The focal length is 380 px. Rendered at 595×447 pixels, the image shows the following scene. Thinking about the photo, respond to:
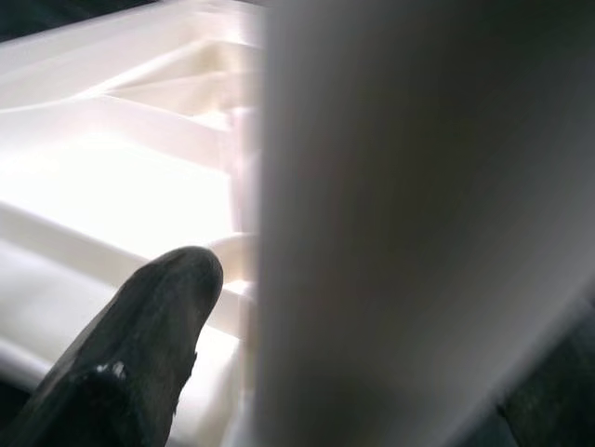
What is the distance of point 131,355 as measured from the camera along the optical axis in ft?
0.20

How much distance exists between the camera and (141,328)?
6.3 cm

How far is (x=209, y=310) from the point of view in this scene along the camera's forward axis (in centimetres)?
9.2

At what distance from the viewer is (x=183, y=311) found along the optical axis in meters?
0.07

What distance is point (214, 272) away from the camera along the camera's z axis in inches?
3.95

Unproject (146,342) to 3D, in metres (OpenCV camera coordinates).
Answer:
(-0.025, 0.020, 0.062)

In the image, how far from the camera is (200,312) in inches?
3.23

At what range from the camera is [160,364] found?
64 mm

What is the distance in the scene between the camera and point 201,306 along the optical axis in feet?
0.27

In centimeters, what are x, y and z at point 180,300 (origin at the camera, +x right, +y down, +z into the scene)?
(-2.2, 1.5, 7.1)

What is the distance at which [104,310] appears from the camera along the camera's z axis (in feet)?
0.28
